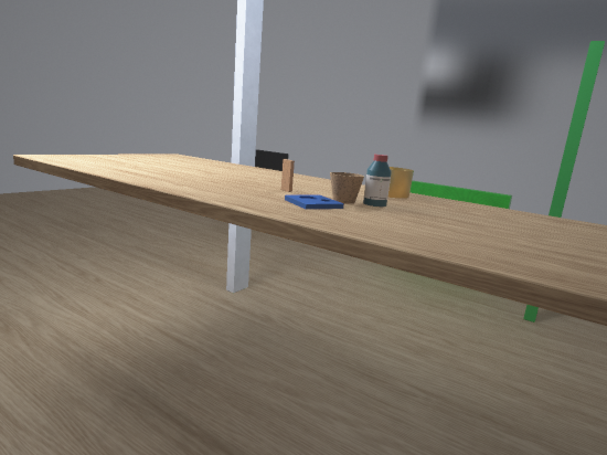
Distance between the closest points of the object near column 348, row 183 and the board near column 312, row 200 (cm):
2.0 centimetres
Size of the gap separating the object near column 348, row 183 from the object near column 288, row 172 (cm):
10.5 centimetres
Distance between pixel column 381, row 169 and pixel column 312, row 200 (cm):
16.7 centimetres
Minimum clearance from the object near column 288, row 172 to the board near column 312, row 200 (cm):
9.7 centimetres
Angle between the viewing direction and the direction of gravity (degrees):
76°
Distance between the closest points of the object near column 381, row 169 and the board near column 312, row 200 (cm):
8.2 centimetres
